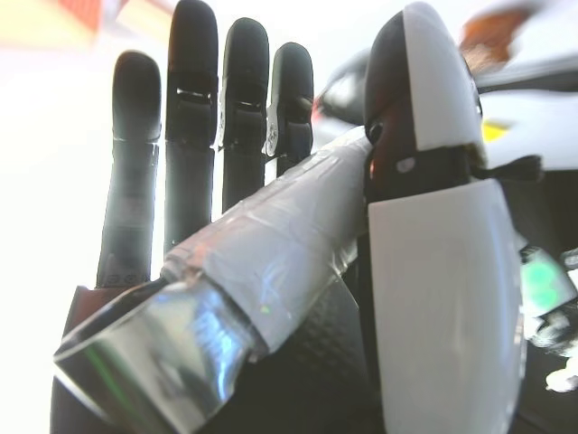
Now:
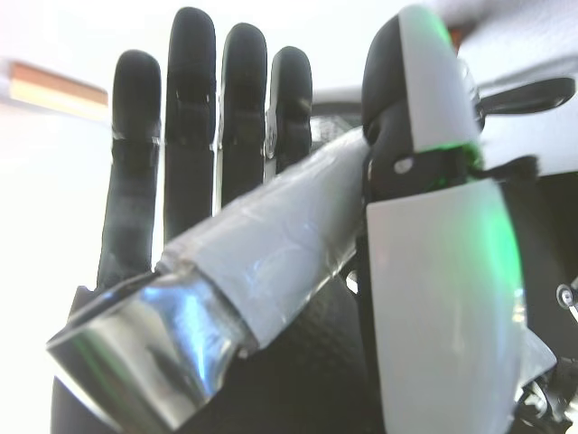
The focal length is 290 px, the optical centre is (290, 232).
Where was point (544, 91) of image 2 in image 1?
out of view
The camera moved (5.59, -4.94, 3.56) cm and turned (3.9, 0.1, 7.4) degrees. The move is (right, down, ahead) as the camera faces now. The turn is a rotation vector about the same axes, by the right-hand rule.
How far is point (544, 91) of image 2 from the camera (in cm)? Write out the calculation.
Same point in image 1: out of view, so can't triangulate
Depth ~ 19.2 cm
